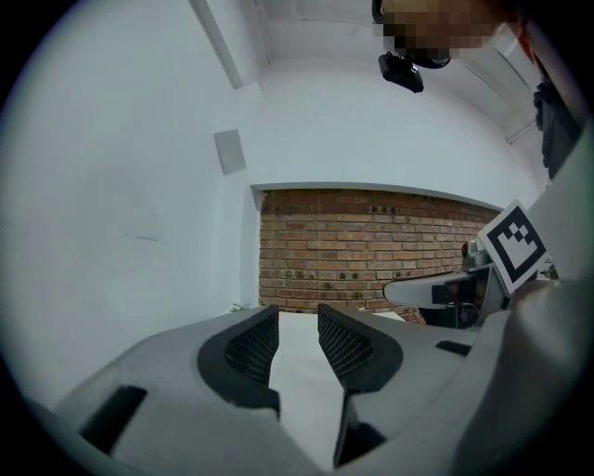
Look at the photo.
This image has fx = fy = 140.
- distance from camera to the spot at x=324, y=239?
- That's 821 mm.
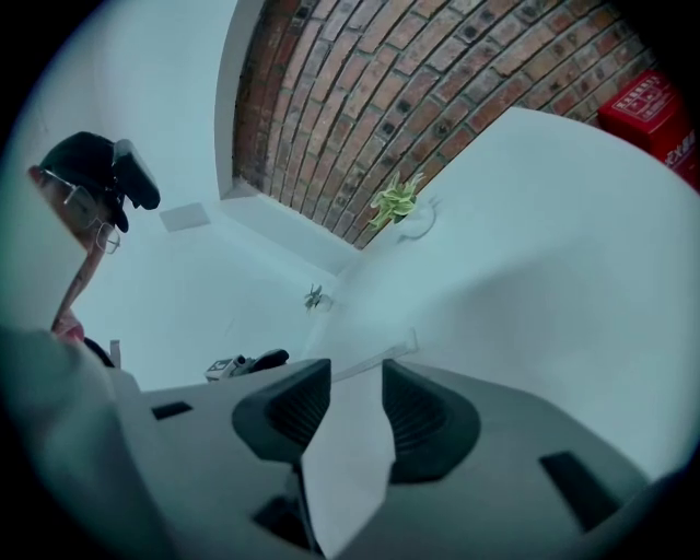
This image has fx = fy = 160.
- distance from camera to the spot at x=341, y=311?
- That's 421 mm.
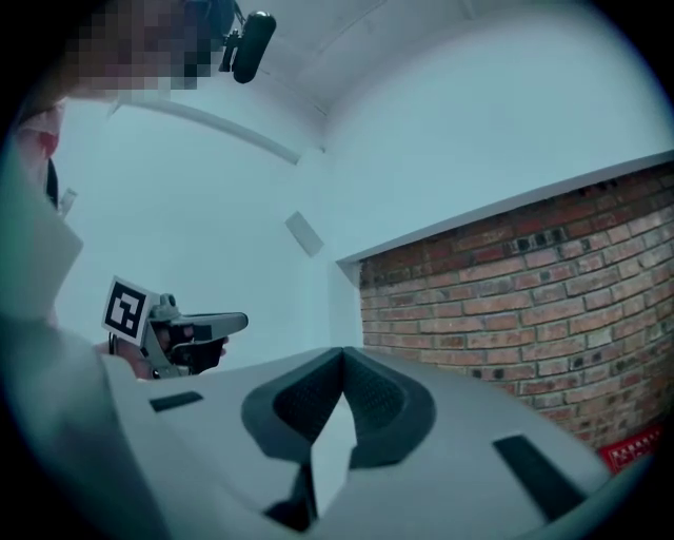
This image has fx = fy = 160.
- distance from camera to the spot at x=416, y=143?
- That's 523 mm.
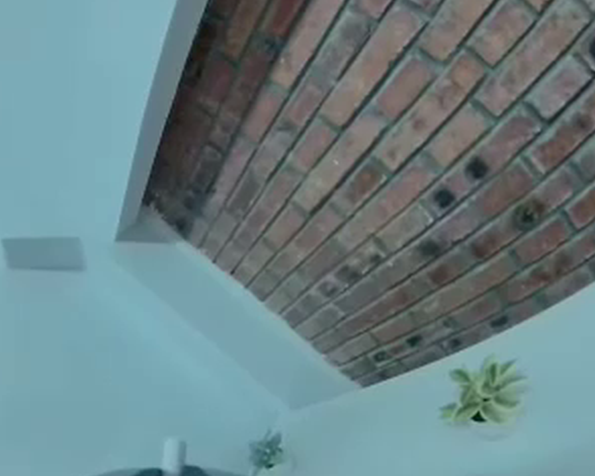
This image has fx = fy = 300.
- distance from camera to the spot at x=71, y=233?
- That's 651 mm.
